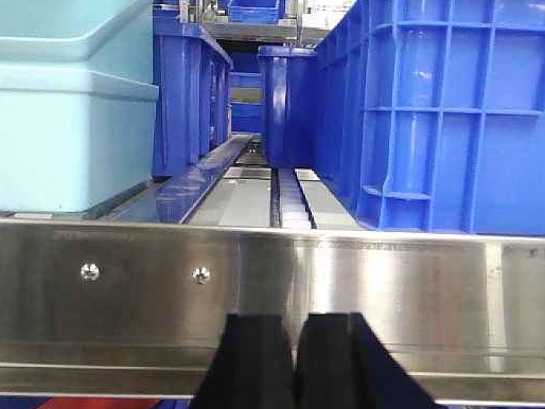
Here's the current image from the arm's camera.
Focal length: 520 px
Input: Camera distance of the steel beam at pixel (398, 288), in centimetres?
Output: 27.1 centimetres
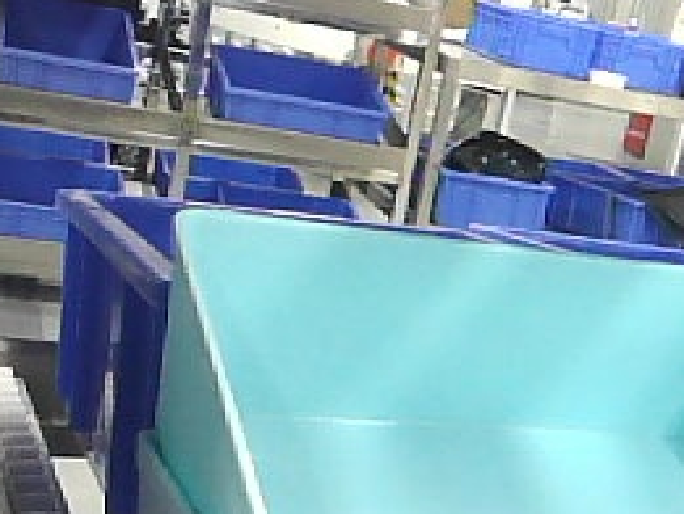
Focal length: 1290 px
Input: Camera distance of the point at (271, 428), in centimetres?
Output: 62.7 centimetres
